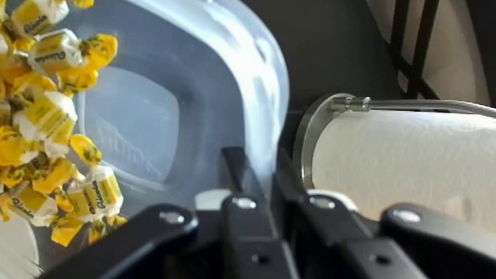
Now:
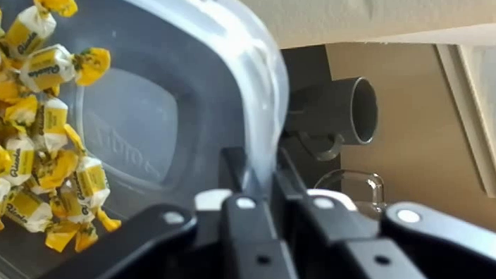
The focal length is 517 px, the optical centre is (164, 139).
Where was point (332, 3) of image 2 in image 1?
[431, 200]
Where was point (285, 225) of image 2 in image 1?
on the gripper
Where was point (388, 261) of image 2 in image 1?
on the gripper
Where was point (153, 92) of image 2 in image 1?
moved
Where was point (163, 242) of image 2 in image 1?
on the gripper
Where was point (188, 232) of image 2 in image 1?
on the gripper
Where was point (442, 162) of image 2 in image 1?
out of view
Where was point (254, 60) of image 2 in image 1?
moved
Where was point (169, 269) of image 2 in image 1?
on the gripper
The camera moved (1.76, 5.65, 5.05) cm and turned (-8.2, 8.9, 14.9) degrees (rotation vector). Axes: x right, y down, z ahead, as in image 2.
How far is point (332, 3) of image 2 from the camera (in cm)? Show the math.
Same point in image 1: (431, 200)
Lens distortion: small
With the camera's turn undone = (431, 200) rotated by (8.2, -8.9, -14.9) degrees = (334, 69)
Parallax in y = 69 - 3 = 66 px
Pixels from centre = 69 - 139 = -70 px
Depth = (focal length · move down - pixels from centre · move ahead) / parallax = (517 · 5.65 - (-70) · 5.05) / 66 = (2921.05 - (-353.5)) / 66 = 3274.55 / 66 = 49.6 cm
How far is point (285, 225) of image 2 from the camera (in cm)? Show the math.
Same point in image 1: it moves with the camera, so can't triangulate
Depth by eye ≈ 14.3 cm
